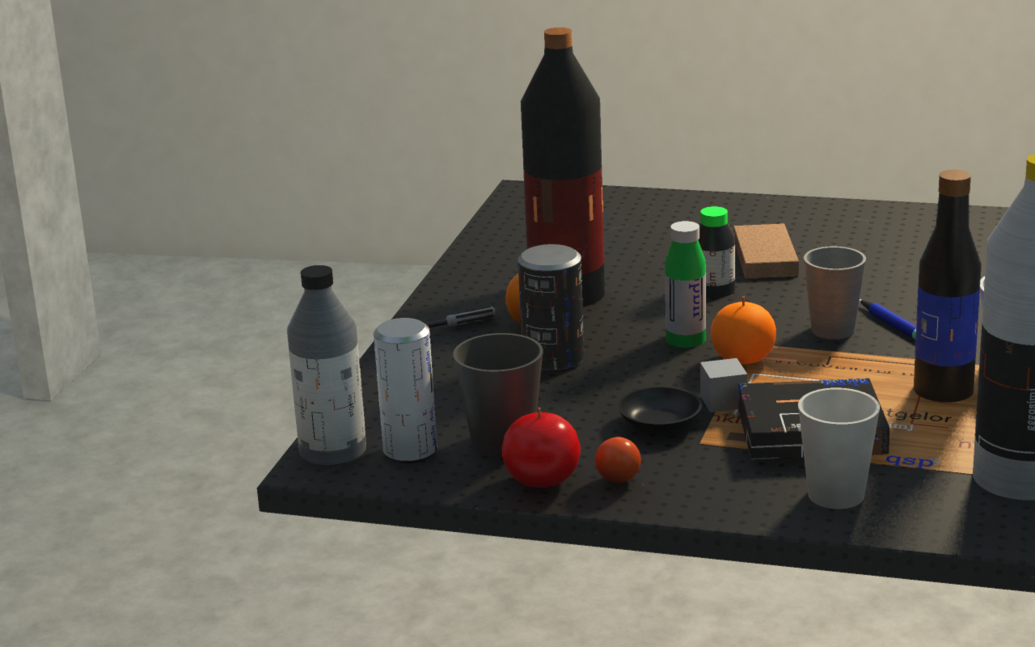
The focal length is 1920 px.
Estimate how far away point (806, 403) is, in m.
1.75
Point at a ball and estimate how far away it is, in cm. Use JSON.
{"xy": [618, 459], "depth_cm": 178.2}
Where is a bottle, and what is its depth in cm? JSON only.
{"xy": [948, 298], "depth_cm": 188.2}
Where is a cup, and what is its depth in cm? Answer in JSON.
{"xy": [834, 289], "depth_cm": 204.5}
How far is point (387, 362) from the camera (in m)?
1.81
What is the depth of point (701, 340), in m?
2.08
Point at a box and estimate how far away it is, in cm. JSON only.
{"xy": [766, 251], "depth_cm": 225.6}
